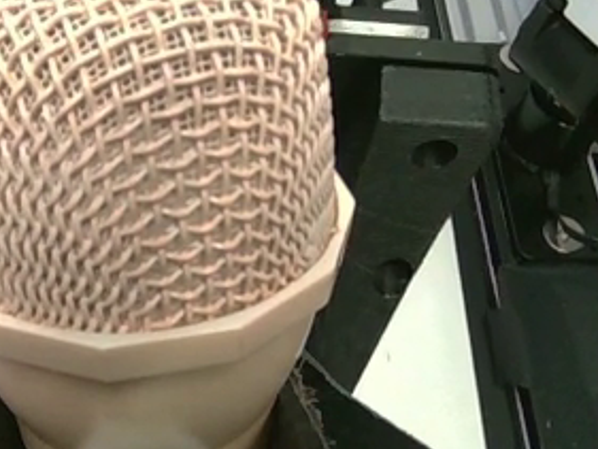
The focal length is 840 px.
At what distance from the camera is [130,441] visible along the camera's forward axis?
3.68 inches

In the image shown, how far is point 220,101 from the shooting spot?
8.0 centimetres

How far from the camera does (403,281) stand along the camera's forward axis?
0.18 metres

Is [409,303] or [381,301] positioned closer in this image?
[381,301]

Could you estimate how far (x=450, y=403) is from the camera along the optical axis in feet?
1.82

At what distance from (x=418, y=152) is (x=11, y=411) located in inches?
3.46

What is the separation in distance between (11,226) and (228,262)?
0.87 inches

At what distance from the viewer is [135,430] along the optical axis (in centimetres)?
9.2

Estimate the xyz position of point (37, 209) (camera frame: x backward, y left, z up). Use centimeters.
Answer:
(-7.9, 2.5, 0.1)

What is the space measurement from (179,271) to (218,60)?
21mm

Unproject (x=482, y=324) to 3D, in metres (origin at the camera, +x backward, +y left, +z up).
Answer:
(-0.592, -0.122, -0.068)

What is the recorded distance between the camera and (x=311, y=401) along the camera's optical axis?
0.10 meters

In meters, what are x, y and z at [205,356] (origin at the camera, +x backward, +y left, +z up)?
(-0.086, 0.010, -0.014)

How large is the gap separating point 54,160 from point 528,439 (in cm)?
52.7

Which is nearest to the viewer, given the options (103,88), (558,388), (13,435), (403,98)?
(103,88)

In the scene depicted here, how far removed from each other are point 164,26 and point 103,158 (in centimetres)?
1.3

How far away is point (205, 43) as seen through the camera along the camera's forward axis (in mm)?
78

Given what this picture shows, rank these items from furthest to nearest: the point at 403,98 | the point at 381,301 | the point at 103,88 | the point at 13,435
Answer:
1. the point at 381,301
2. the point at 403,98
3. the point at 13,435
4. the point at 103,88

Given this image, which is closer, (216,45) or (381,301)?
(216,45)

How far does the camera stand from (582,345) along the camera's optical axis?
1.933 feet

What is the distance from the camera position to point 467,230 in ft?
2.06

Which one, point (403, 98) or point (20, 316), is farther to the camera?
point (403, 98)
